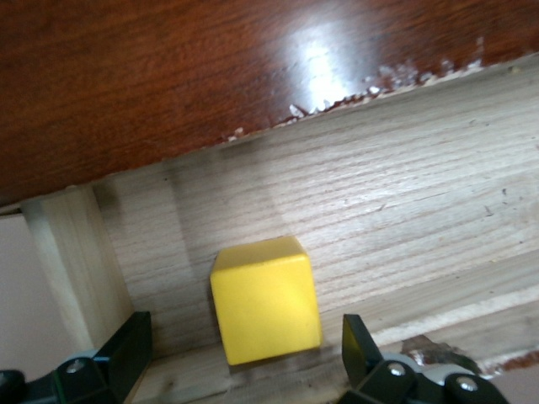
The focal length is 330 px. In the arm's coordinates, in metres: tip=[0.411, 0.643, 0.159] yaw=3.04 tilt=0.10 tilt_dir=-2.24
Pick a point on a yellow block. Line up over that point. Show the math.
Yellow block: at (263, 282)
Spot straight below the gripper: (250, 321)
Offset right in the image ≈ 0.007 m
Offset up in the image ≈ 0.020 m
Image right, in the arm's axes = (cos(yaw), sin(yaw)) = (cos(3.04), sin(3.04)) = (-0.995, 0.101)
Image up, in the arm's axes = (-sin(yaw), cos(yaw)) = (-0.101, -0.995)
Move = offset right × image right + offset up × image up = 0.007 × (-0.995, 0.101) + 0.020 × (-0.101, -0.995) = (-0.009, -0.019) m
Goal = tip + move = (0.411, 0.643) + (-0.009, -0.019) = (0.402, 0.624) m
Distance to move = √((-0.009)² + (-0.019)²) = 0.021 m
Lined up already (within 0.02 m)? 0.021 ≥ 0.02, so no
